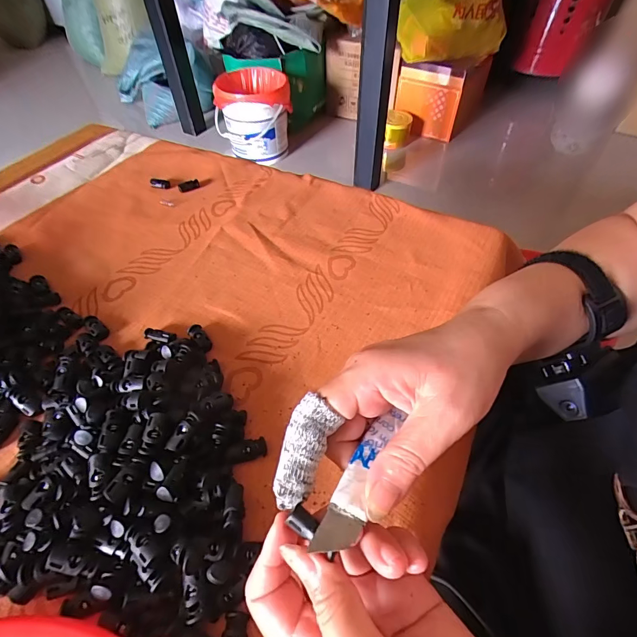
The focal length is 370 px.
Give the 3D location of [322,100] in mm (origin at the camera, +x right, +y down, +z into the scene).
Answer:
(18, -941, 1605)

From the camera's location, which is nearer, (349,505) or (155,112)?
(349,505)

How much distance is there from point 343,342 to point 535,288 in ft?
0.513

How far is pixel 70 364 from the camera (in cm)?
30.2

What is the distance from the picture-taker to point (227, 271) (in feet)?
1.276

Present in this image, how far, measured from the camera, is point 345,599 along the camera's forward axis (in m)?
0.154

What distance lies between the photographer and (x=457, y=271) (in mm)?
380

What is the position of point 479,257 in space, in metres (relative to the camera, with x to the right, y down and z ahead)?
(0.170, -0.064, 0.392)

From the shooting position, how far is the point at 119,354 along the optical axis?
327 millimetres

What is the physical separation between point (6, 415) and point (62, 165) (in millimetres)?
394

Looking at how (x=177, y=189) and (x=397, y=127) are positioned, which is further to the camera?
(x=397, y=127)

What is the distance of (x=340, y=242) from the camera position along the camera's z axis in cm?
41.5

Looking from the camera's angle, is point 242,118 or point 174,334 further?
point 242,118

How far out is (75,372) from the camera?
301 mm

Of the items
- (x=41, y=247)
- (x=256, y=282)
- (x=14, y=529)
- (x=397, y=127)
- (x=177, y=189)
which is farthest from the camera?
(x=397, y=127)

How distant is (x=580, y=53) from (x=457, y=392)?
2.179m

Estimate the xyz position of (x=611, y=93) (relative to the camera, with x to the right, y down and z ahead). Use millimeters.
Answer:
(1365, -1049, 1737)

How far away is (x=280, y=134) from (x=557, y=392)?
1399 mm

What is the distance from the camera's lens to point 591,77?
66.37 inches

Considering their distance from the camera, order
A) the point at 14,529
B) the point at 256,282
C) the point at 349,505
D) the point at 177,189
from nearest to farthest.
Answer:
the point at 349,505 → the point at 14,529 → the point at 256,282 → the point at 177,189

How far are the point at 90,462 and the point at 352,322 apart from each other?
22.3cm

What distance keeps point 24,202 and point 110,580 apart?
48.4 centimetres

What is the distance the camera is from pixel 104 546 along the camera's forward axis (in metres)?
0.218
